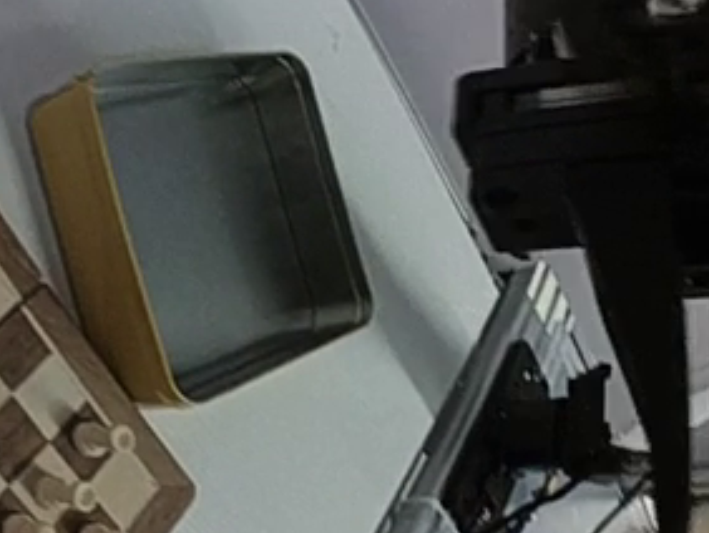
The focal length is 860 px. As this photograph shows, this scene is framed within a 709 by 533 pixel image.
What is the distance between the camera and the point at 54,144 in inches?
16.52

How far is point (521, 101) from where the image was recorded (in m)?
0.177

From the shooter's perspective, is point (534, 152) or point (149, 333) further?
point (149, 333)

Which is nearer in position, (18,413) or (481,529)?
(18,413)

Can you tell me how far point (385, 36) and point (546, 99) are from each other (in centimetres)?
59.2

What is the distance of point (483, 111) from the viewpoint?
179 mm

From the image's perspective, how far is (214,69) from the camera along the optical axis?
1.692 ft

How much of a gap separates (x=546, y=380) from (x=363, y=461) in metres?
0.268

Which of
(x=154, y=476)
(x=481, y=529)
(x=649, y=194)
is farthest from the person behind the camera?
(x=481, y=529)

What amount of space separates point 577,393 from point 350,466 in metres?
0.198

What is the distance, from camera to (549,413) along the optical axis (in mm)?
696

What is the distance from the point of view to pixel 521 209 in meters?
0.187

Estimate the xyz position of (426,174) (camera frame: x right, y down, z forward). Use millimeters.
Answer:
(63, -79, 741)

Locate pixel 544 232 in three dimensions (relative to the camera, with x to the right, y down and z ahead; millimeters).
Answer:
(46, -8, 202)

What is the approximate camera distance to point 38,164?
43.0cm

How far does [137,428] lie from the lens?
1.394 feet

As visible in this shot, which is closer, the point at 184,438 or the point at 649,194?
the point at 649,194

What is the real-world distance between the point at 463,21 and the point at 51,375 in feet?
1.566

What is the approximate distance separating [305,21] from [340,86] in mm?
59

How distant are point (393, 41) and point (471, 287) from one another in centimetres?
23.1

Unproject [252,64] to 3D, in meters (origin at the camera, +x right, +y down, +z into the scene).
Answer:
(-0.064, -0.128, 0.530)

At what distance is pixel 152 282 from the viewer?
1.575 ft

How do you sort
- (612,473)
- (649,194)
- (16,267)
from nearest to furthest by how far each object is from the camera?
(649,194)
(16,267)
(612,473)
